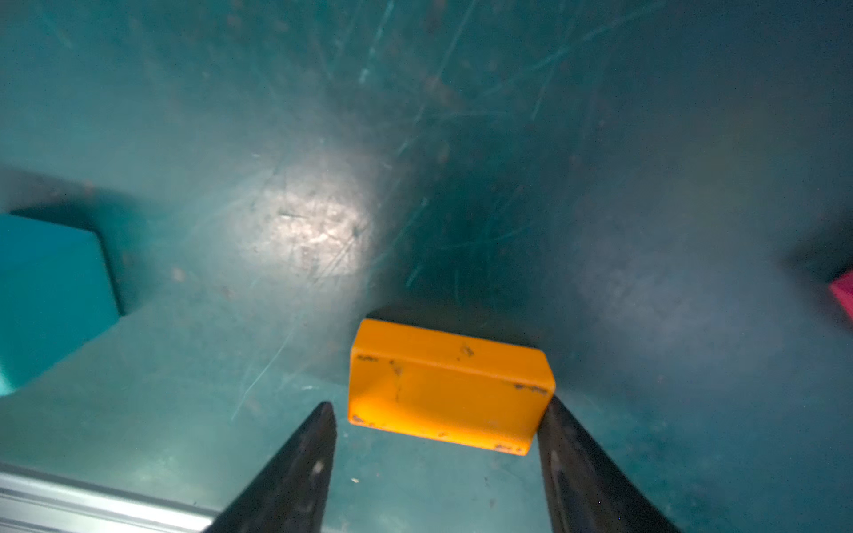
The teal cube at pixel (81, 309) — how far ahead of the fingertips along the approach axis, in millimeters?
11
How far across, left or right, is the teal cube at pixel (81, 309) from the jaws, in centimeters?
10.2 to the left
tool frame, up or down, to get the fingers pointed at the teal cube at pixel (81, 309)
up
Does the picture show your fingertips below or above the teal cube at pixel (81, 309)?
below
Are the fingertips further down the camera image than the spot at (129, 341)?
yes
